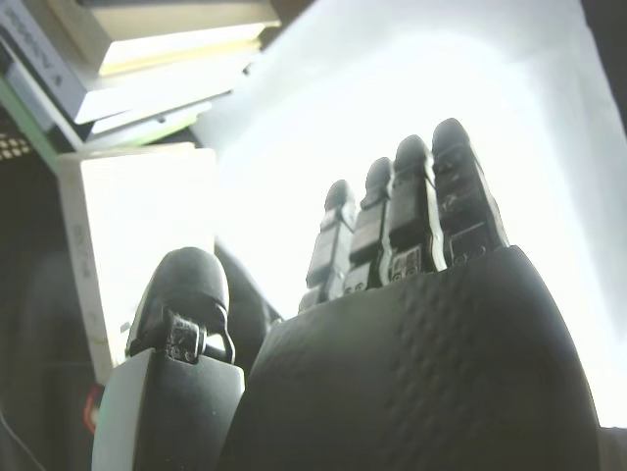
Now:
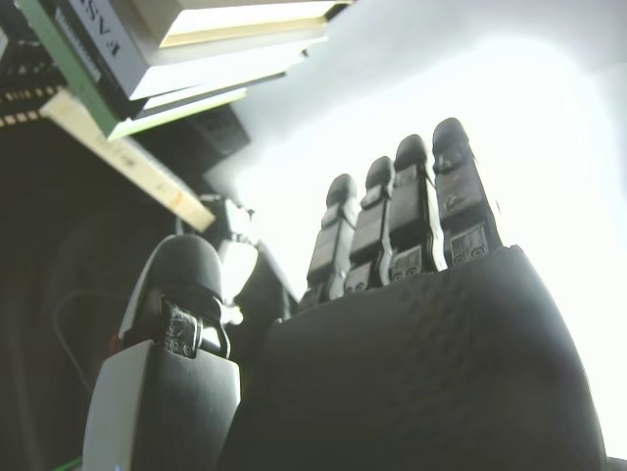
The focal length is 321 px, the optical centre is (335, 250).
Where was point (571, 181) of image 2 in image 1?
[506, 167]
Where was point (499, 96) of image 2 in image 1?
[430, 97]
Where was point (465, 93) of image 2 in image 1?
[401, 97]
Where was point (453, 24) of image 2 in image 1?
[380, 36]
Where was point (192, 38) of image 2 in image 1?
[128, 65]
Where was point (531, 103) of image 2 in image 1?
[459, 101]
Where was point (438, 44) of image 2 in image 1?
[371, 55]
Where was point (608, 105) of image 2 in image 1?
[525, 95]
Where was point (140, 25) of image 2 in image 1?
[79, 58]
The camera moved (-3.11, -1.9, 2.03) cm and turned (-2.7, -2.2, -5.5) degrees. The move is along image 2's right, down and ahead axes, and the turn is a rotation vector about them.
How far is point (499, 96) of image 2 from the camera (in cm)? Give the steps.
Match in image 1: (430, 97)
Lens distortion: small
Corrected for the turn = (430, 97) rotated by (2.7, 2.2, 5.5) degrees = (462, 87)
Disparity in x = 462 - 499 = -37 px
Pixels from centre = 462 - 335 = 127 px
Depth = (focal length × move right - pixels from centre × move ahead) / disparity = (321 × (-3.11) - 127 × 2.03) / (-37) = (-998.31 - 257.81) / (-37) = -1256.12 / (-37) = 33.9 cm
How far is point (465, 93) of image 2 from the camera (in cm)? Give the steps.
Match in image 1: (401, 97)
Lens distortion: small
Corrected for the turn = (401, 97) rotated by (2.7, 2.2, 5.5) degrees = (431, 84)
Disparity in x = 431 - 465 = -34 px
Pixels from centre = 431 - 335 = 96 px
Depth = (focal length × move right - pixels from centre × move ahead) / disparity = (321 × (-3.11) - 96 × 2.03) / (-34) = (-998.31 - 194.88) / (-34) = -1193.19 / (-34) = 35.1 cm
